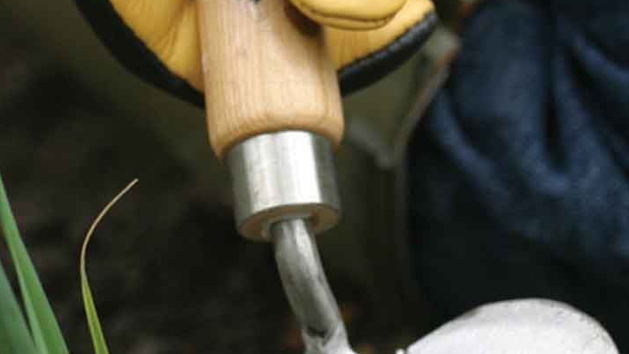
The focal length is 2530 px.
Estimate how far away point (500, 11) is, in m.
0.762
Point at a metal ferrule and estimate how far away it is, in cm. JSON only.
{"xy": [283, 182], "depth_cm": 62.0}
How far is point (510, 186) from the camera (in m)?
0.755
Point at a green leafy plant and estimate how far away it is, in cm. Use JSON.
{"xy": [33, 312], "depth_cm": 52.7}
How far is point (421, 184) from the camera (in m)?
0.782
